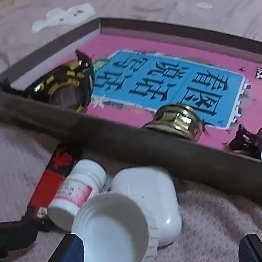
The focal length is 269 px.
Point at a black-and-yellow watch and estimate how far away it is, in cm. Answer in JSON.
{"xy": [64, 84], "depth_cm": 20.1}
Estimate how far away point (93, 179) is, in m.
0.179
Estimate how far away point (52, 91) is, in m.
0.199
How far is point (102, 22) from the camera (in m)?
0.362
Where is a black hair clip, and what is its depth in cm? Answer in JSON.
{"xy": [249, 140], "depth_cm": 19.1}
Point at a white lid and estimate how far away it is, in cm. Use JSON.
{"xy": [116, 237], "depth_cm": 15.3}
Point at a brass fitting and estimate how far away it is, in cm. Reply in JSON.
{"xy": [178, 119], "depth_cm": 17.7}
